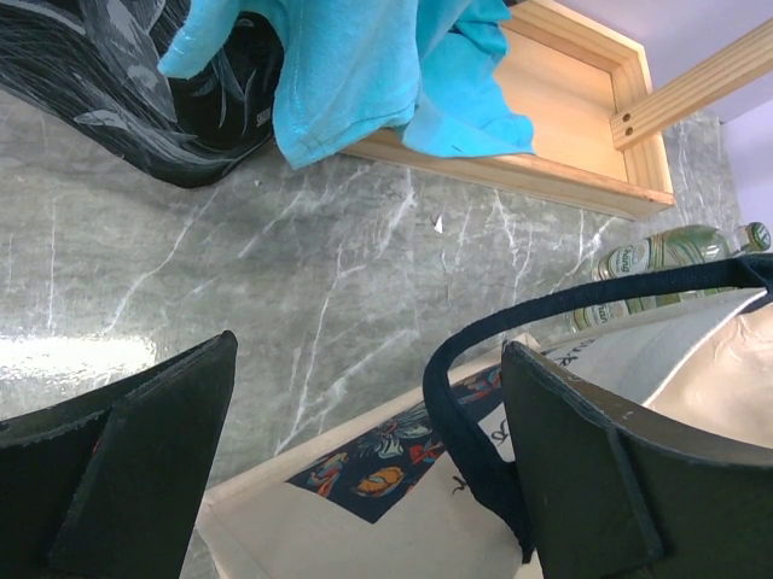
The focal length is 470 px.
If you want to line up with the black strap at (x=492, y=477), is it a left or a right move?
right
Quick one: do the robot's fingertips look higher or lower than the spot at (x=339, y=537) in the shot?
higher
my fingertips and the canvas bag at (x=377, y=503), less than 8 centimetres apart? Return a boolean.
false
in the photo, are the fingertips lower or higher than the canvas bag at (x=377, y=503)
higher
